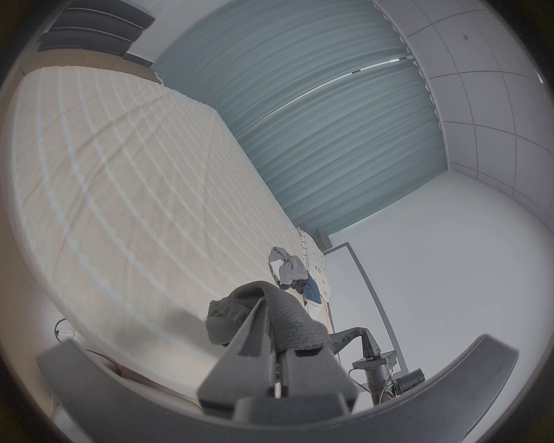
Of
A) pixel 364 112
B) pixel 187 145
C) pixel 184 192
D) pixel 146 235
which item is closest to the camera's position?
pixel 146 235

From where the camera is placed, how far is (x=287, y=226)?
4.418 feet

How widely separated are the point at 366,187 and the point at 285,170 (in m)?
1.03

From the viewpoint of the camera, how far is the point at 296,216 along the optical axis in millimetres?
1920

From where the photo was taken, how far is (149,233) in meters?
0.27

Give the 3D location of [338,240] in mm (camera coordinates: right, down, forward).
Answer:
(815, 257, 1868)

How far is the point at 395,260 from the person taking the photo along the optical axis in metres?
1.17

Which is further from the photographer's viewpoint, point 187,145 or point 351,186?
point 351,186

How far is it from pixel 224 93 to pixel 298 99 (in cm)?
77.7

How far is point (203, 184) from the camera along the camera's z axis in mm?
530

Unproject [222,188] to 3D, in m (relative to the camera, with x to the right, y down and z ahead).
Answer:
(-0.244, -0.146, 0.645)

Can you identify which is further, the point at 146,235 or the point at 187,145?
the point at 187,145

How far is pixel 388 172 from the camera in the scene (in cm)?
156.1

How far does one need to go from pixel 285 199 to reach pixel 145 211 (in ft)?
5.24

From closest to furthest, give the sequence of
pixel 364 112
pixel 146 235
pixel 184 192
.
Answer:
pixel 146 235
pixel 184 192
pixel 364 112

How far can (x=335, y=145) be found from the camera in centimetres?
146.9

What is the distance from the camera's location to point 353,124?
1.34 m

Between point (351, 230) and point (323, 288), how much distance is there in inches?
40.17

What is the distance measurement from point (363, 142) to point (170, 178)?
72.06 inches

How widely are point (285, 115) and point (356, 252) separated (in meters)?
1.67

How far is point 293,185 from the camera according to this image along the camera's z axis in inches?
67.46

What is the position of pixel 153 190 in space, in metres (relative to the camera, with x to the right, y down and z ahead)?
(-0.319, -0.081, 0.320)

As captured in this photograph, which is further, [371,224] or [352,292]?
[371,224]
